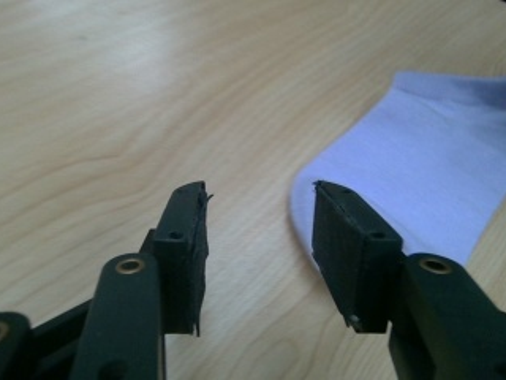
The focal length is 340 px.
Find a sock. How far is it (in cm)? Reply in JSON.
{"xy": [432, 157], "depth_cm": 18.5}
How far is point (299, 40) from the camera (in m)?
0.238
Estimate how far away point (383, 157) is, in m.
0.183
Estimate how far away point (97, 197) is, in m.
0.159
